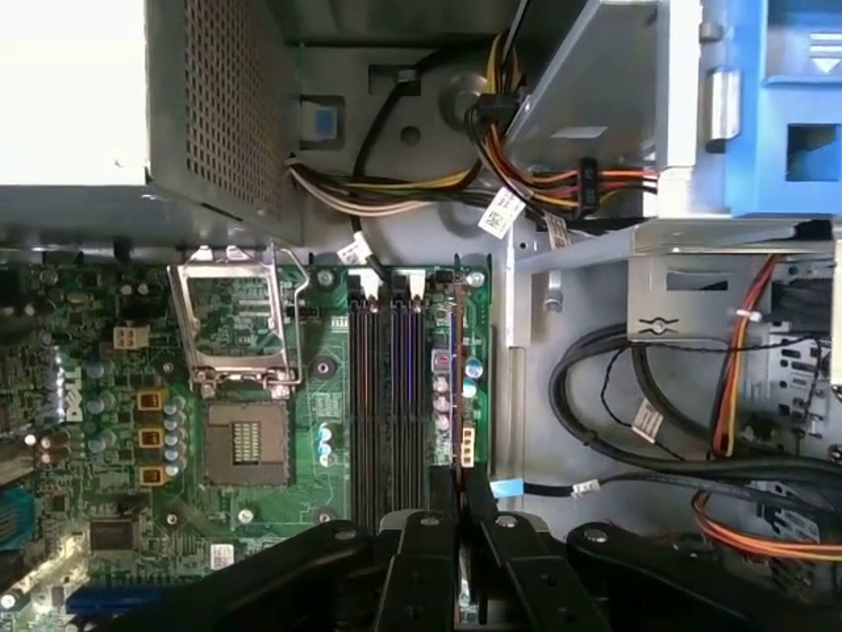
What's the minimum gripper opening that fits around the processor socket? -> 40 millimeters
